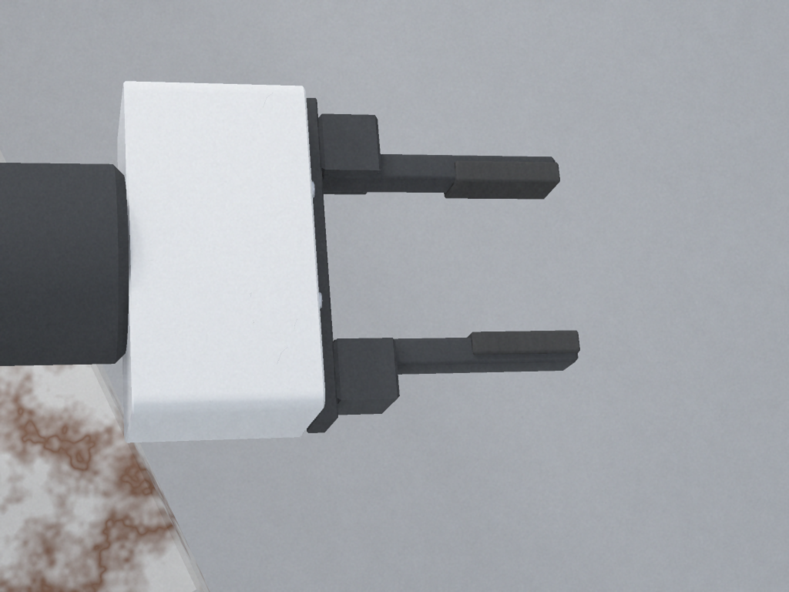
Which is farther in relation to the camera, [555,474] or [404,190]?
[555,474]

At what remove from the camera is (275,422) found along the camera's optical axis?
407mm

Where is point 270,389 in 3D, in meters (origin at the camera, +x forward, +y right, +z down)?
(0.389, -0.034, 0.026)

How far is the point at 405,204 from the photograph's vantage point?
4.630ft

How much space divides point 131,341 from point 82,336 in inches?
0.64

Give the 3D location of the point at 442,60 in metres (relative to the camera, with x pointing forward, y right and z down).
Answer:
(1.455, 0.050, -0.243)

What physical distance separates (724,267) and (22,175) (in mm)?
1086

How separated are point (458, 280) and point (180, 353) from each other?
101.0 centimetres

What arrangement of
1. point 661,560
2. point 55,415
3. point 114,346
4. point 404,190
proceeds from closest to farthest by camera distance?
point 114,346 < point 404,190 < point 55,415 < point 661,560

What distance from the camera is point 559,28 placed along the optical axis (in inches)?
57.66

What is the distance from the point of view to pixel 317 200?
42.3 centimetres

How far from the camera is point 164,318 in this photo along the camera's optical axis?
0.388 m

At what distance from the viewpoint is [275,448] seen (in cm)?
134.3

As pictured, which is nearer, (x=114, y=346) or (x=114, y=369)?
(x=114, y=346)

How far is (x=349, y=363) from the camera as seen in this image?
16.15 inches

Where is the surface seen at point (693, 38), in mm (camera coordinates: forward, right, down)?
(1460, 309, -267)

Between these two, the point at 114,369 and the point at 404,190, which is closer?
the point at 404,190

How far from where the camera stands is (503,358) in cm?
42.6

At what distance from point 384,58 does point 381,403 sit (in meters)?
1.077

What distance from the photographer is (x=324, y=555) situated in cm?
131.4

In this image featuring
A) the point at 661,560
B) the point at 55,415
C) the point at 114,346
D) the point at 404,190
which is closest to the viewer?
the point at 114,346

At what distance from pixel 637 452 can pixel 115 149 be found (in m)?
0.601

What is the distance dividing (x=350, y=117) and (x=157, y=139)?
6.3 cm
